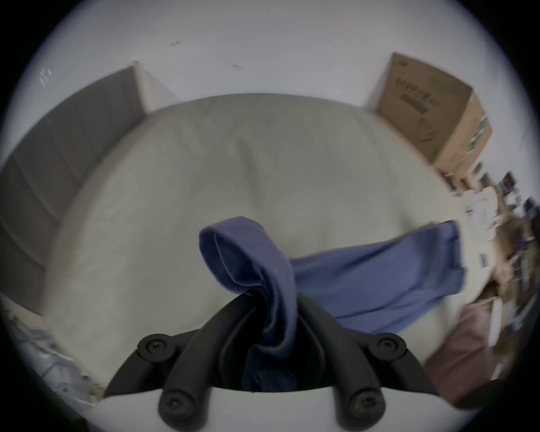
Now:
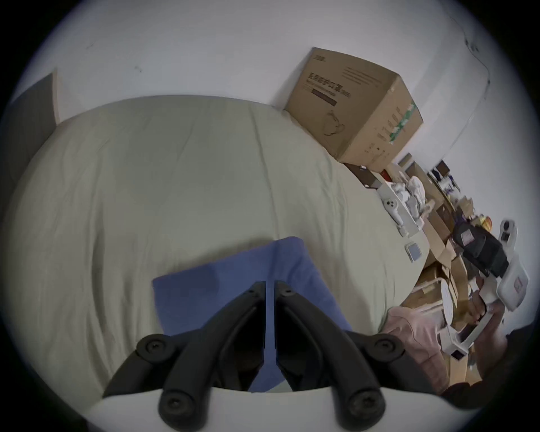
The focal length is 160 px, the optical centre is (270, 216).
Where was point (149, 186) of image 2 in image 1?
[310, 171]
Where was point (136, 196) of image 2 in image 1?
[301, 177]
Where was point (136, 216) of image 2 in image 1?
[309, 195]
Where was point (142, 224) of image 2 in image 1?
[317, 202]
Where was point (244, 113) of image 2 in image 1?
[349, 115]
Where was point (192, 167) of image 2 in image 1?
[339, 160]
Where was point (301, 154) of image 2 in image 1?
[406, 158]
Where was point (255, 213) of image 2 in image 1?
[395, 205]
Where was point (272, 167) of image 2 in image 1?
[393, 168]
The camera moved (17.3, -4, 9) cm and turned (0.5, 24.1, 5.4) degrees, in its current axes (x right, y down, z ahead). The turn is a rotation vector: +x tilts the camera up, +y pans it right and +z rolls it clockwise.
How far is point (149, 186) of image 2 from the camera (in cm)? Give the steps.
Same point in image 1: (310, 171)
Lens distortion: too large to triangulate
Depth ≈ 25.7 cm
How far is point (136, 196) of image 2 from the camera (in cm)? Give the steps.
Same point in image 1: (301, 177)
Lens distortion: too large to triangulate
Depth ≈ 23.4 cm
